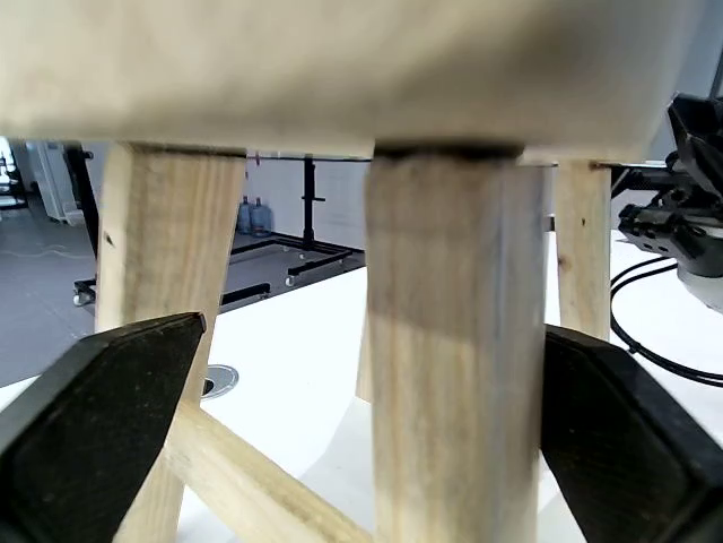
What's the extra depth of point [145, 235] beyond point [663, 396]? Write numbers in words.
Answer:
Five centimetres
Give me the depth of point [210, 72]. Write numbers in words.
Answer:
Five centimetres
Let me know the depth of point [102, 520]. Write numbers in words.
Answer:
Six centimetres
